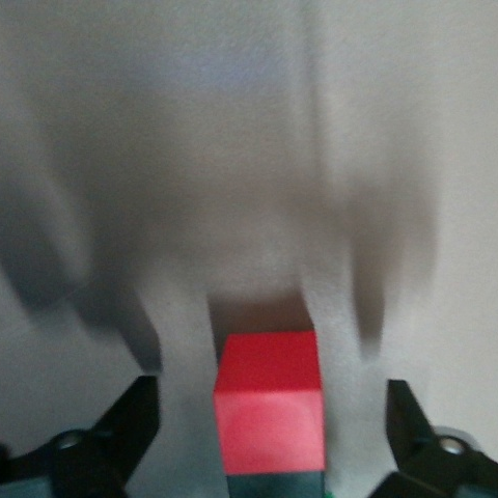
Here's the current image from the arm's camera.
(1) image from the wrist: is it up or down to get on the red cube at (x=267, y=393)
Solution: It has to go up to point at the red cube at (x=267, y=393).
